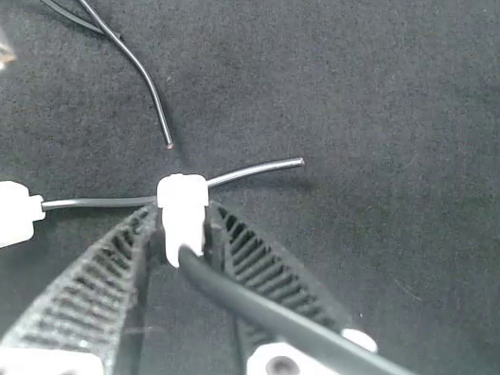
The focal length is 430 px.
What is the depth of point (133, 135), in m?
0.220
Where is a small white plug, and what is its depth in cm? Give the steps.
Location: (181, 214)
Opposite edges: (162, 219), (203, 221)
Size in the image = √((203 - 162)² + (221 - 219)²) = 41 px
Actual size ≈ 1.2 cm
Depth = focal length · actual size / size in the image = 430 · 1.2 / 41 = 12.6 cm
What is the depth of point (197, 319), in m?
0.203
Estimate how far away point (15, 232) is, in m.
0.195
